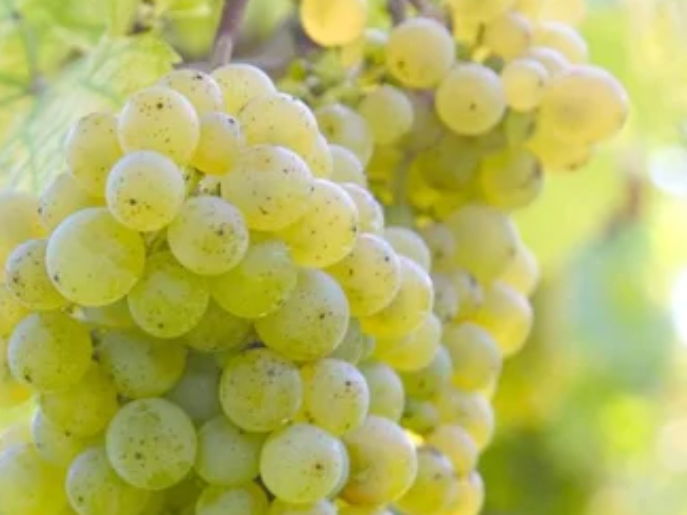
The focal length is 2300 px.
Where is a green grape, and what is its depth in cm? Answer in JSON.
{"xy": [94, 257], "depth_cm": 40.4}
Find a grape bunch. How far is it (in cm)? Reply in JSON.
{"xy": [202, 427], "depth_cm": 42.2}
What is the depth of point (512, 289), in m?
0.514
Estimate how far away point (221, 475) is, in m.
0.416
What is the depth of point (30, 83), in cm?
51.9
